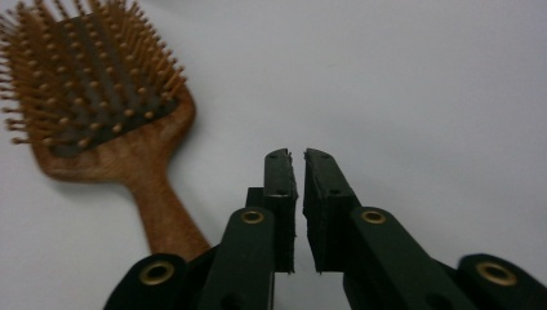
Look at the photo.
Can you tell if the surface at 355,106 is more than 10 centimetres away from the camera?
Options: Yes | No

Yes

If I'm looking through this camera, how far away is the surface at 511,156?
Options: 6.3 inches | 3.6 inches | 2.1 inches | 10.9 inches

6.3 inches

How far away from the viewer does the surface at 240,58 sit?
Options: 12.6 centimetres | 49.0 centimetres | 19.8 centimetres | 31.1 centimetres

19.8 centimetres

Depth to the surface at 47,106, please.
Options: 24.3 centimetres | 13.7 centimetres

13.7 centimetres

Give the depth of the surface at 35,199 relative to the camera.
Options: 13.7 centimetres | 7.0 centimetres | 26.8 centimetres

13.7 centimetres

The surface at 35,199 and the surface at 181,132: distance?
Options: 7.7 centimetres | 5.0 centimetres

7.7 centimetres

